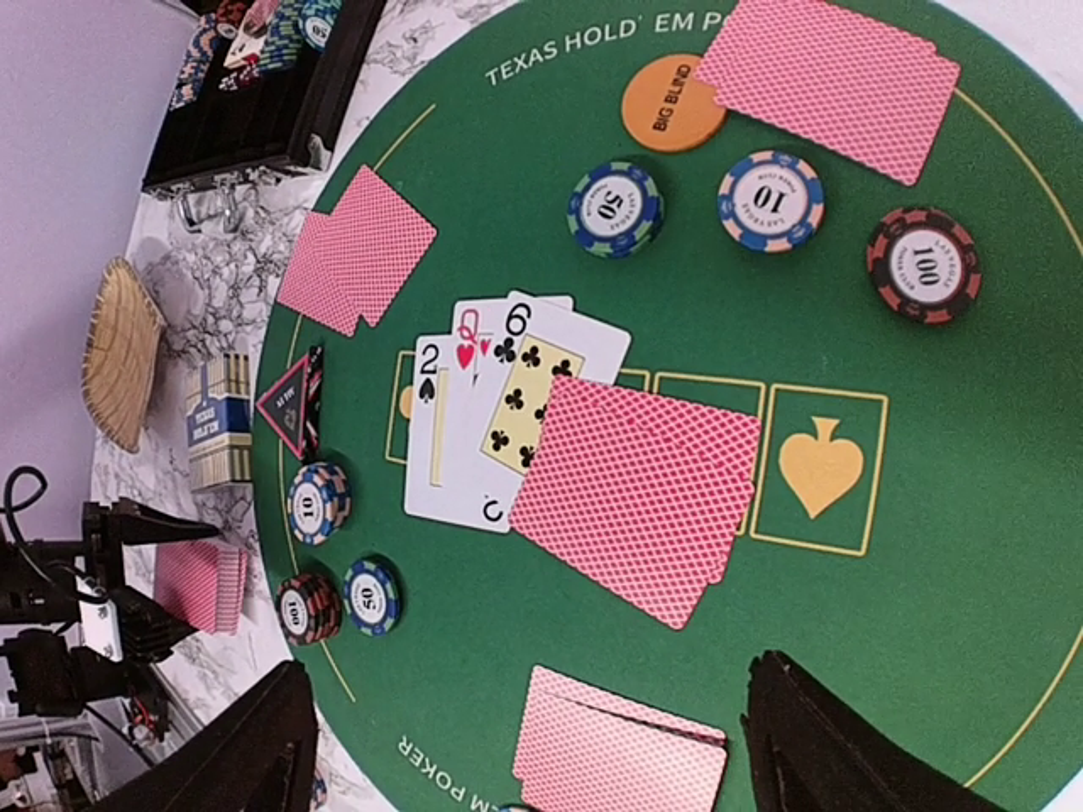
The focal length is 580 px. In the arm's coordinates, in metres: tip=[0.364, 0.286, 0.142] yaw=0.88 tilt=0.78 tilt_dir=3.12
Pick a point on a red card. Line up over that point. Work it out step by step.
Red card: pixel (310, 291)
Where the gripper would land: (711, 578)
Offset right in the picture ≈ -0.232 m
Offset up in the picture ≈ 0.152 m
Picture right, in the arm's axes = (cos(yaw), sin(yaw)) = (cos(0.88), sin(0.88)) = (0.637, 0.771)
Picture up, in the arm's axes = (-sin(yaw), cos(yaw)) = (-0.771, 0.637)
Move = offset right · picture right + offset up · picture up = -0.232 · (0.637, 0.771) + 0.152 · (-0.771, 0.637) = (-0.265, -0.082) m
Target = tip + move = (0.364, 0.286) + (-0.265, -0.082) = (0.099, 0.204) m
Distance to move = √((-0.265)² + (-0.082)²) = 0.277 m
Already lined up (within 0.02 m)? 0.277 ≥ 0.02, so no
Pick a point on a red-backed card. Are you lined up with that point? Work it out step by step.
Red-backed card: pixel (374, 244)
Where the gripper would land: (711, 578)
Offset right in the picture ≈ -0.175 m
Offset up in the picture ≈ 0.168 m
Picture right, in the arm's axes = (cos(yaw), sin(yaw)) = (cos(0.88), sin(0.88)) = (0.637, 0.771)
Picture up, in the arm's axes = (-sin(yaw), cos(yaw)) = (-0.771, 0.637)
Move = offset right · picture right + offset up · picture up = -0.175 · (0.637, 0.771) + 0.168 · (-0.771, 0.637) = (-0.241, -0.028) m
Target = tip + move = (0.364, 0.286) + (-0.241, -0.028) = (0.123, 0.258) m
Distance to move = √((-0.241)² + (-0.028)²) = 0.243 m
Lined up (within 0.02 m)? 0.243 ≥ 0.02, so no
